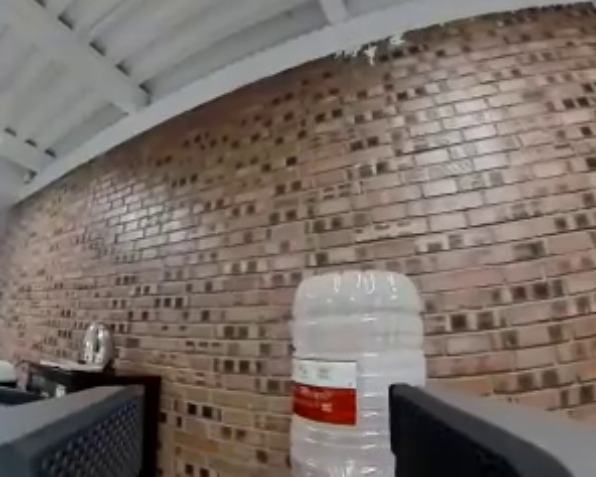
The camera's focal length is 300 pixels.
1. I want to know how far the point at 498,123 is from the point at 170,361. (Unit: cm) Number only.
154.4
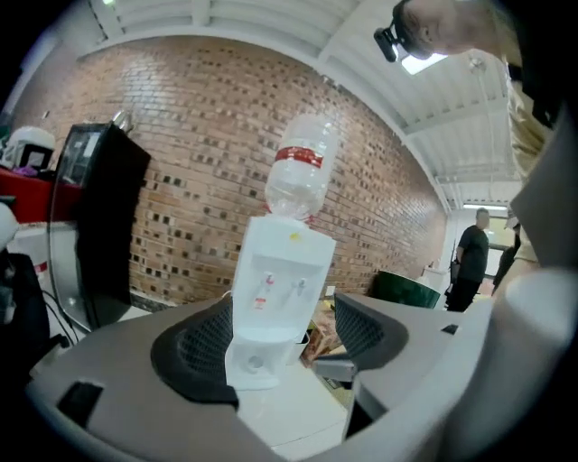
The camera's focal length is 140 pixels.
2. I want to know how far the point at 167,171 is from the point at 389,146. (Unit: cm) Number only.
221.7
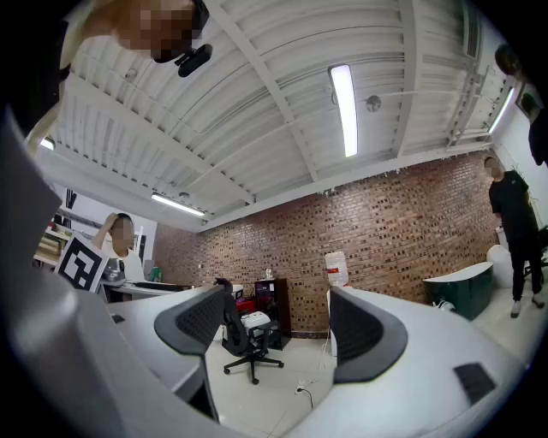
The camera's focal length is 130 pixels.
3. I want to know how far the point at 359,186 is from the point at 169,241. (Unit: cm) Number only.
679.7
